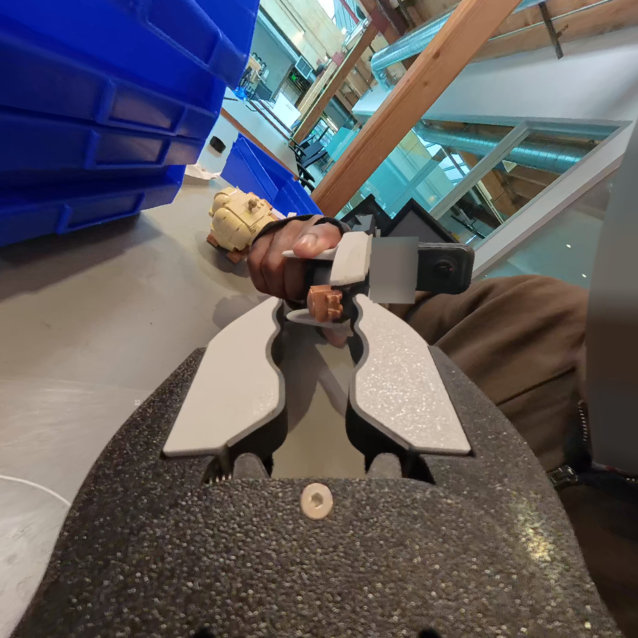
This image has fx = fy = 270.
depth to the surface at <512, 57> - 10.3 ft
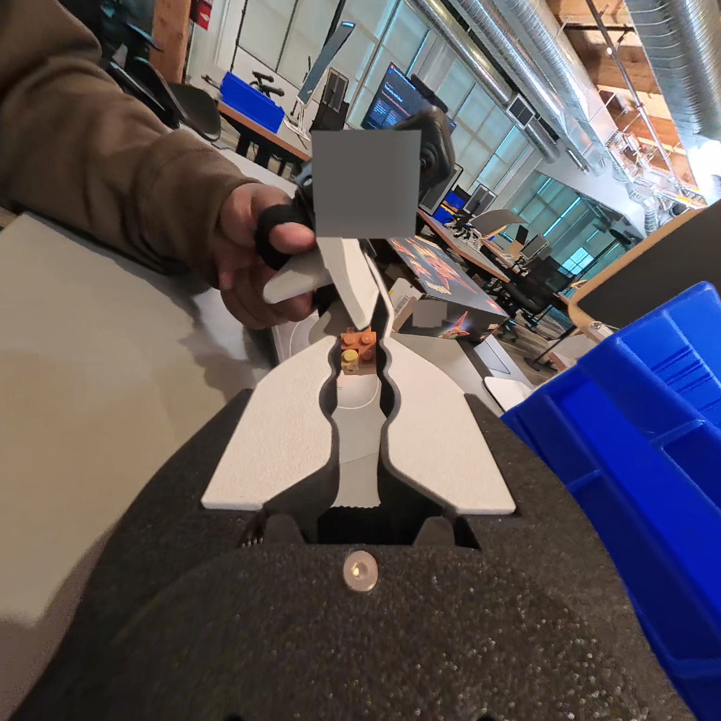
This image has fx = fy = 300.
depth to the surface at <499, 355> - 2.1 ft
